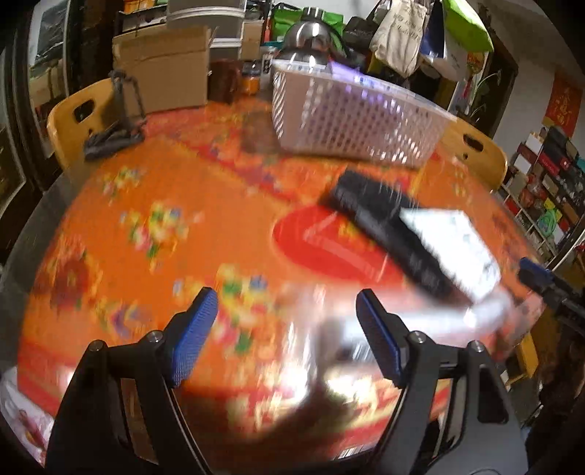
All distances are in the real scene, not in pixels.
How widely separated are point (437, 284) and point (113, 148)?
0.471 metres

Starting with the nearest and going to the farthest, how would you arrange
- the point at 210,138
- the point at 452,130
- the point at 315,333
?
the point at 315,333 < the point at 210,138 < the point at 452,130

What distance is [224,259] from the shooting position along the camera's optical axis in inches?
7.07

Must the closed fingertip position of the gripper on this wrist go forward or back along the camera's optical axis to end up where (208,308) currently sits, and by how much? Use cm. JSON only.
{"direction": "back", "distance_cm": 2.7}

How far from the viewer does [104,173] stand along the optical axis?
0.773ft

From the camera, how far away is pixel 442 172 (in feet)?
1.327

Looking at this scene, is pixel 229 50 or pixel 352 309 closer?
pixel 352 309

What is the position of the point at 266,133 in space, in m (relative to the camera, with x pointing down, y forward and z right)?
(-0.168, 0.363, -0.034)

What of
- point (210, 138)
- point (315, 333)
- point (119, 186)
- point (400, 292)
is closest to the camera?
point (315, 333)

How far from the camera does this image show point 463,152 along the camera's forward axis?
2.178 feet

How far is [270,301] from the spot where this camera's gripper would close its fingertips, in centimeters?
3.7

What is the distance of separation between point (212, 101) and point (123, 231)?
443 millimetres

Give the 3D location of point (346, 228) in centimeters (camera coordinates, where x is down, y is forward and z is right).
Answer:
(-0.2, 22.8, 6.3)

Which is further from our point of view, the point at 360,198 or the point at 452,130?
the point at 452,130

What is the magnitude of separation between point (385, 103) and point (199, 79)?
15.34 inches

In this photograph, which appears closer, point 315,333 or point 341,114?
point 315,333

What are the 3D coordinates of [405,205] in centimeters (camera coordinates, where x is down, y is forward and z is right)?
(-2.8, 22.8, 13.4)

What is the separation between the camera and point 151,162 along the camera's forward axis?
0.861 feet

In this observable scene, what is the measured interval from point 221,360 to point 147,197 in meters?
0.190

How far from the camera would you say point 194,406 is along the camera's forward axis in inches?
3.87

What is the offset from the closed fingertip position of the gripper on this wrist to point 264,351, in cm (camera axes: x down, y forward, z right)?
(4.6, 0.4, -1.4)

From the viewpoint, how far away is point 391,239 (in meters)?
0.205

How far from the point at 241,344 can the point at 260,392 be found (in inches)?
1.43

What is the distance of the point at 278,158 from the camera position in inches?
12.09

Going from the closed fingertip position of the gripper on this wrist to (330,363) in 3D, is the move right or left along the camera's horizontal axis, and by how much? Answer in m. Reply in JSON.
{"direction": "right", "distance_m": 0.031}

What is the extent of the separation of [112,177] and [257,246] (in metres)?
0.231

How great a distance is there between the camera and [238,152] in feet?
0.998
